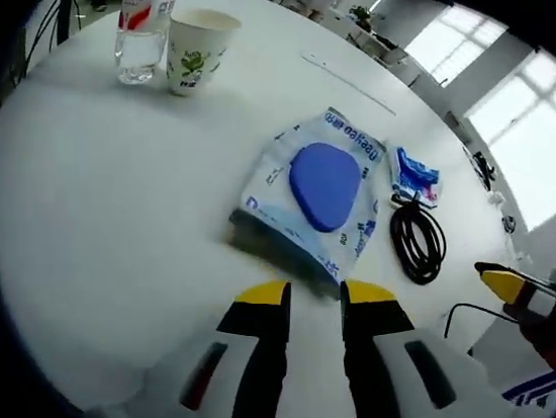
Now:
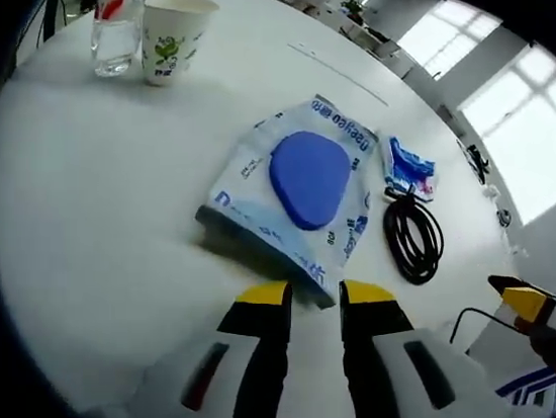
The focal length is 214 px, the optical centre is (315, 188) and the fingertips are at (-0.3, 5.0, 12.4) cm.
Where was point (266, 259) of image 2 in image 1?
[292, 257]
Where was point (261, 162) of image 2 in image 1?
[282, 171]
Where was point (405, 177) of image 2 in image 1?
[411, 185]
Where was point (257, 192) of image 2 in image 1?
[280, 198]
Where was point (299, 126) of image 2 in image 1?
[315, 137]
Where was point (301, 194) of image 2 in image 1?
[318, 200]
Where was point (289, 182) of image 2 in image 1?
[307, 189]
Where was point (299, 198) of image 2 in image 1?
[316, 204]
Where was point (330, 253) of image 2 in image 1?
[342, 252]
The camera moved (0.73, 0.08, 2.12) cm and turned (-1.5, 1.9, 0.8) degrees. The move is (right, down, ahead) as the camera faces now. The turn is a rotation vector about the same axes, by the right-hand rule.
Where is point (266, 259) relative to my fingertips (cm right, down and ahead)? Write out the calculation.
Same point in image 1: (292, 257)
Lens distortion: too large to triangulate
Depth by eye ≈ 13.8 cm
Right of the camera ≈ -3.4 cm
Down from the camera ≈ 4.8 cm
From the fingertips = (right, down, depth) − fingertips = (-3.4, 4.8, 13.8) − (-0.3, 5.0, 12.4) = (-3.1, -0.2, 1.4) cm
If I closed now, would that point be between the fingertips? maybe
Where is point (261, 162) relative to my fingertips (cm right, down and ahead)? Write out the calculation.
Same point in image 1: (282, 171)
Lens distortion: too large to triangulate
Depth by eye ≈ 16.7 cm
Right of the camera ≈ -4.4 cm
Down from the camera ≈ -2.1 cm
From the fingertips = (right, down, depth) − fingertips = (-4.4, -2.1, 16.7) − (-0.3, 5.0, 12.4) = (-4.1, -7.1, 4.3) cm
If I closed now, would that point be between the fingertips? no
